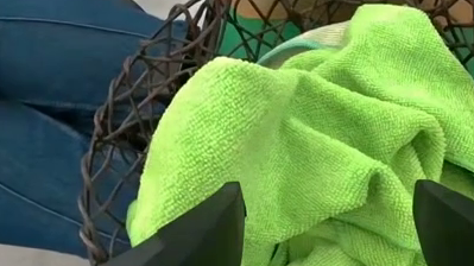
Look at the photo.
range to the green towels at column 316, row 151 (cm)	19
